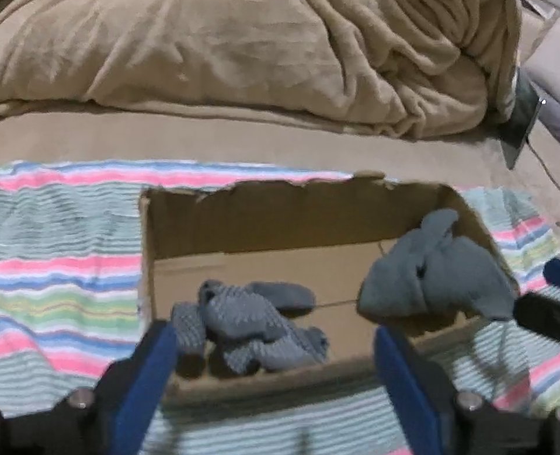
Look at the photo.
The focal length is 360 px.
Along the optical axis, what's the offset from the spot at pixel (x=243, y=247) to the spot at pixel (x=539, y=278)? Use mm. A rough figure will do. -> 89
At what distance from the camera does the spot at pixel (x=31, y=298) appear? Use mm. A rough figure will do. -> 214
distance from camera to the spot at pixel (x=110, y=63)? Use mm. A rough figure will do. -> 357
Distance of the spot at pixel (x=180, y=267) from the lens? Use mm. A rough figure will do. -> 249
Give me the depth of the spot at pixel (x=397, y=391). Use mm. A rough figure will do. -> 93
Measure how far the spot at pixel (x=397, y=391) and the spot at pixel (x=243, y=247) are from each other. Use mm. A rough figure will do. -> 189
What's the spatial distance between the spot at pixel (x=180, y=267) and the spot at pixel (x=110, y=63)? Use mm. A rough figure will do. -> 280
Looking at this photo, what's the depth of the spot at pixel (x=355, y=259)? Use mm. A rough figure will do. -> 296
